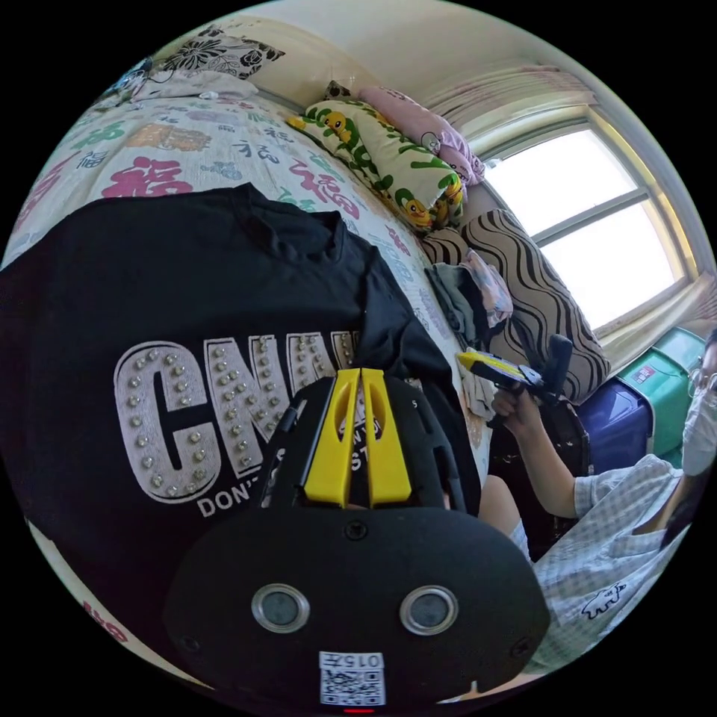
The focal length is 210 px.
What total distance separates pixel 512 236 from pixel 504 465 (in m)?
1.117

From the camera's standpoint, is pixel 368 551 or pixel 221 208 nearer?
pixel 368 551

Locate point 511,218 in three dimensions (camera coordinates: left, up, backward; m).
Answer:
(-0.848, 0.832, -0.819)

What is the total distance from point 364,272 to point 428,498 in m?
0.363

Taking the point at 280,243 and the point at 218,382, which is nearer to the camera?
the point at 218,382

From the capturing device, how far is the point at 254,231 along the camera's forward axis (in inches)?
8.06

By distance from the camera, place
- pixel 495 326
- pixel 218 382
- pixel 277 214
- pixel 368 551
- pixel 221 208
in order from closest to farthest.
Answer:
1. pixel 368 551
2. pixel 218 382
3. pixel 221 208
4. pixel 277 214
5. pixel 495 326

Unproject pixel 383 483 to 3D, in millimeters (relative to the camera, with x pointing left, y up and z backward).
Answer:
(-7, -39, -64)

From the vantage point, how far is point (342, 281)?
0.957 feet

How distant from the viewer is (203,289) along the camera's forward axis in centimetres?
14.9

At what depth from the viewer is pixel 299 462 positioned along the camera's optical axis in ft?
0.227

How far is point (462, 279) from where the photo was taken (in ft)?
2.453

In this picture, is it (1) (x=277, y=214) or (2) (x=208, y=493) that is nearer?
(2) (x=208, y=493)

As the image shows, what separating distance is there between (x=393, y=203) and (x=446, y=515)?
1.141 metres

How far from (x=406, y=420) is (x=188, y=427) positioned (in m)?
0.146

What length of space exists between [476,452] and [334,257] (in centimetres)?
57.3

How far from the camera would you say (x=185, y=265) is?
0.140 metres

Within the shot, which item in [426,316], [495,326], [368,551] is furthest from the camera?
[495,326]

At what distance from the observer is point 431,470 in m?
0.066

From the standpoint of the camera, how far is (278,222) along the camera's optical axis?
241 millimetres

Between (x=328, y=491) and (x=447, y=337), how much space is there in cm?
64.4

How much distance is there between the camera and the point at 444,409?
374mm

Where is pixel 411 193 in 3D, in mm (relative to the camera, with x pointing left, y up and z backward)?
(-222, 770, -736)
